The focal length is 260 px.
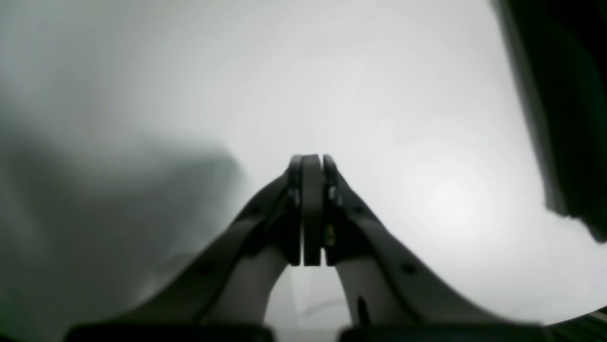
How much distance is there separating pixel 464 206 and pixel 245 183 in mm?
148

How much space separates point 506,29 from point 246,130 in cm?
19.4

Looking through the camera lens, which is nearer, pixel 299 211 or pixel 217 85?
pixel 299 211

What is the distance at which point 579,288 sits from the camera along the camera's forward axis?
17.0cm

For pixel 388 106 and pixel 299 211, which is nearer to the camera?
pixel 299 211

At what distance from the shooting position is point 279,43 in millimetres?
177

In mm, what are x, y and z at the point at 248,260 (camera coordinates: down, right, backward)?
(24, -16, -70)

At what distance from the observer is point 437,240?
0.173 meters

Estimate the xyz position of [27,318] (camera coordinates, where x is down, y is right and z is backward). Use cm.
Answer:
(10.1, -19.7, -17.5)

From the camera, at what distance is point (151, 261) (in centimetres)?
17.3

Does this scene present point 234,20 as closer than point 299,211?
No

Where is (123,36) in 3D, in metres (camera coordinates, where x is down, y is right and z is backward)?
(-0.094, -0.128, -0.176)

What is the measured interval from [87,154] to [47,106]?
1.72 inches

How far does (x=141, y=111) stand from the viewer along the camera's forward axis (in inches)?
6.91

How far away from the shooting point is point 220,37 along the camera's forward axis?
17.6 centimetres

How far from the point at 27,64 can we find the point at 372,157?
0.812 ft

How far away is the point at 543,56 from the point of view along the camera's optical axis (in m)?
0.175

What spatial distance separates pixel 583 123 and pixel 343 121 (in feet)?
0.532

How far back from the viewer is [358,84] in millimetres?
178

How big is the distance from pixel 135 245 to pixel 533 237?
0.269 meters

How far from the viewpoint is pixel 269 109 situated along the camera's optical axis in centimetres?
17.5
